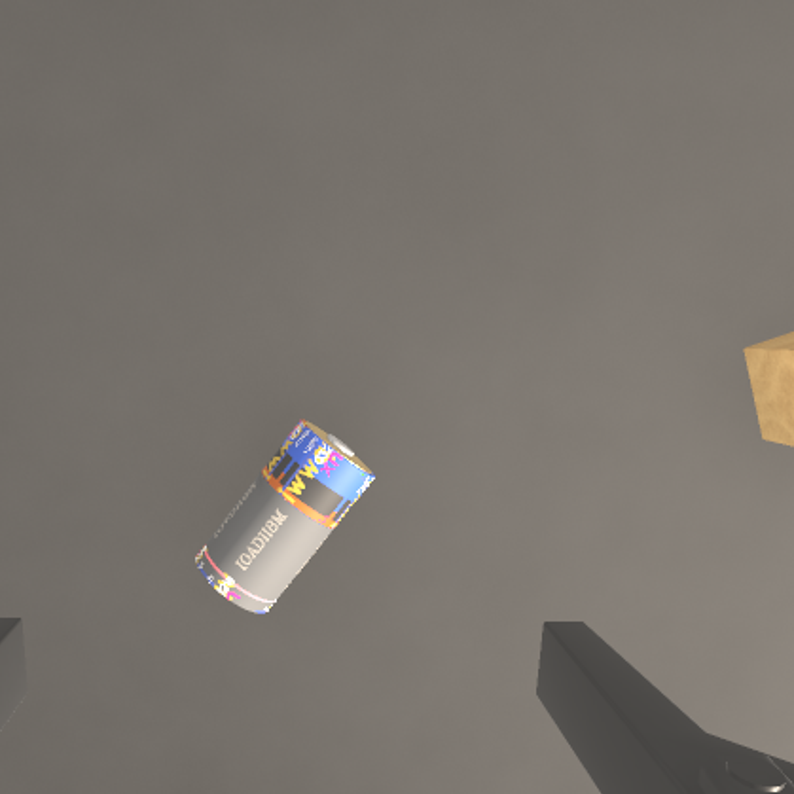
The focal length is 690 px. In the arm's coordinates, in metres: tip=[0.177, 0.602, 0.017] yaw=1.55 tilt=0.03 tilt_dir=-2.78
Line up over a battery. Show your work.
Battery: pixel (283, 518)
Going straight down, the gripper lands at: (290, 511)
Offset right in the picture ≈ -0.002 m
Offset up in the picture ≈ -0.002 m
Picture right, in the arm's axes = (cos(yaw), sin(yaw)) = (cos(1.55), sin(1.55)) = (0.021, 1.000)
Picture up, in the arm's axes = (-sin(yaw), cos(yaw)) = (-1.000, 0.021)
Move = offset right * picture right + offset up * picture up = -0.002 * (0.021, 1.000) + (-0.002) * (-1.000, 0.021) = (0.002, -0.002) m
New position = tip + move = (0.177, 0.602) + (0.002, -0.002) = (0.179, 0.600) m
Length of the move = sqrt(0.002^2 + (-0.002)^2) = 0.003 m
Lined up before moving (within 0.02 m)? 0.003 < 0.02, so yes
